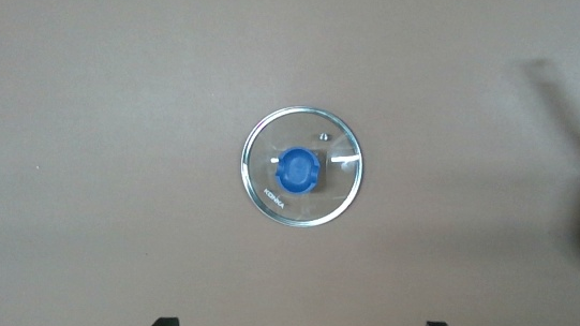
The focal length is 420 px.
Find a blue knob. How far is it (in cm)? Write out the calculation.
Pixel: (298, 164)
Opposite edges: (293, 193), (302, 148)
Apparent size = √((302 - 293)² + (193 - 148)²) = 46 px
Actual size ≈ 6.1 cm
Depth = focal length × actual size / apparent size = 420 × 6.1 / 46 = 55.7 cm
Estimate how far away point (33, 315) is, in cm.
64.2
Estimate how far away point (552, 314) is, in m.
0.610
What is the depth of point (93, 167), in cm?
61.2
